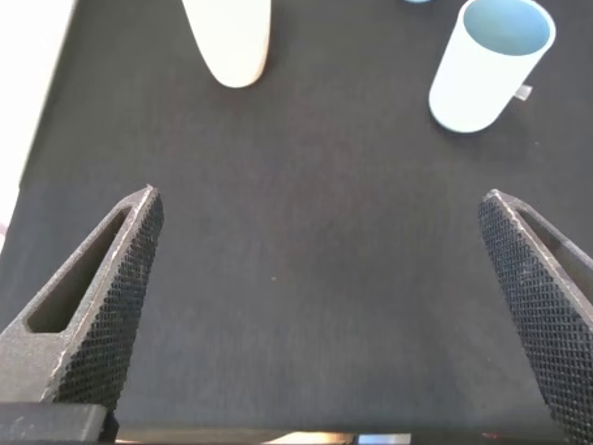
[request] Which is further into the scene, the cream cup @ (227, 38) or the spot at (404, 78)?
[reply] spot at (404, 78)
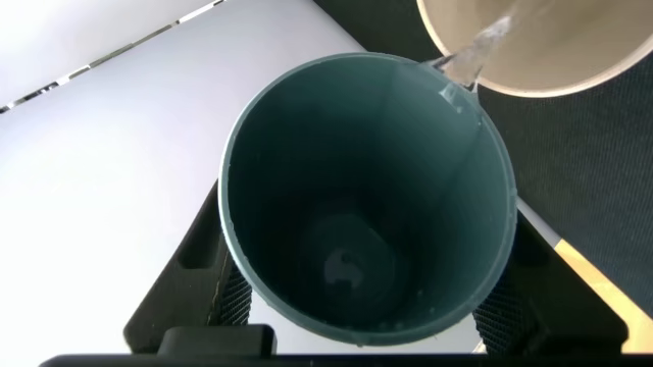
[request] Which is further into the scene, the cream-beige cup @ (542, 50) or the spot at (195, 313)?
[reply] cream-beige cup @ (542, 50)
